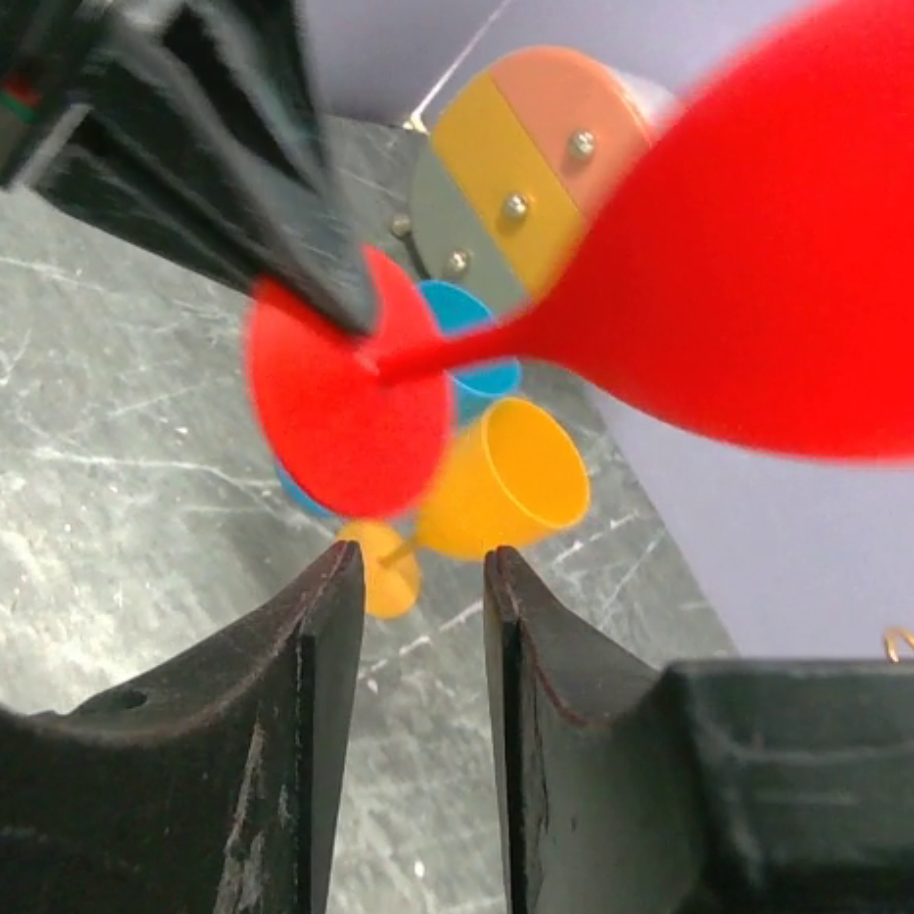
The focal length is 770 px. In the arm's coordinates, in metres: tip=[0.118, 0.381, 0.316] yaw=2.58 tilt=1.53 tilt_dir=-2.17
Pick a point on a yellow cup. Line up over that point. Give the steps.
Yellow cup: at (531, 480)
Spot straight below the gripper: (37, 821)
Error right in the image ≈ 0.203 m
Error up in the image ≈ 0.206 m
Image right, in the arm's axes = (cos(yaw), sin(yaw)) = (cos(2.58), sin(2.58)) = (-0.846, 0.533)
Image up, in the arm's axes = (-sin(yaw), cos(yaw)) = (-0.533, -0.846)
Move = error right · image right + error up · image up = 0.203 · (-0.846, 0.533) + 0.206 · (-0.533, -0.846) = (-0.282, -0.066) m
Target = tip + move = (0.118, 0.381) + (-0.282, -0.066) = (-0.164, 0.315) m
Length of the move = √((-0.282)² + (-0.066)²) = 0.290 m
Lined up before the move (within 0.02 m)? 0.290 ≥ 0.02, so no
